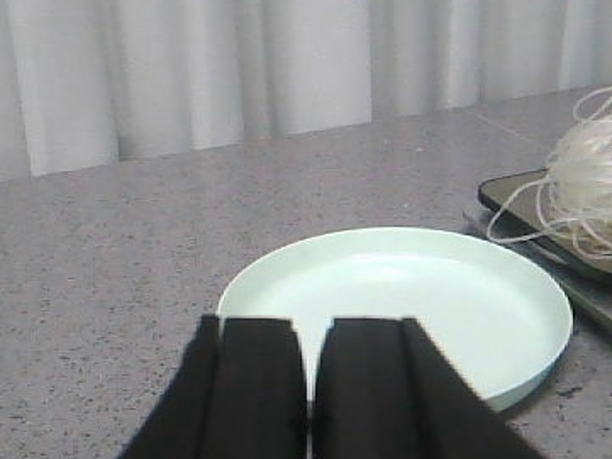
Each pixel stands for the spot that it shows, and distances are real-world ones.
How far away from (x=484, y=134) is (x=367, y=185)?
15.6 cm

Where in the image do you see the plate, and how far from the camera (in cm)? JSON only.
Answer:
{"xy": [516, 348], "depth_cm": 42.5}

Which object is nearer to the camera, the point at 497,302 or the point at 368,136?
the point at 497,302

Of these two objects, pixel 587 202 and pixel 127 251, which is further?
pixel 127 251

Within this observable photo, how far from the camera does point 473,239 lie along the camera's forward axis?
49.7cm

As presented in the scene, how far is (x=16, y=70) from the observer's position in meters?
0.686

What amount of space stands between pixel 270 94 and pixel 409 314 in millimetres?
392

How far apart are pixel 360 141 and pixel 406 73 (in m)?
0.123

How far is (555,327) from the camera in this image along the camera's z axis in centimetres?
42.1

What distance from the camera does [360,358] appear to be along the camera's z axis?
0.346 ft

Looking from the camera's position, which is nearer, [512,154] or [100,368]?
[100,368]

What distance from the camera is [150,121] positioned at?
76.3 cm

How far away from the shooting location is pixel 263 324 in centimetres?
11.2

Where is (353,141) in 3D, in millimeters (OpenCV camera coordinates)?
(43, -80, 752)

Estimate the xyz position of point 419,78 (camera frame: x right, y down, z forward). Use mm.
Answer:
(115, -153, 835)

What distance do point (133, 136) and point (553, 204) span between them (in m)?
0.427

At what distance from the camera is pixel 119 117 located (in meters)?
0.755

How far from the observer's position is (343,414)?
0.094 metres
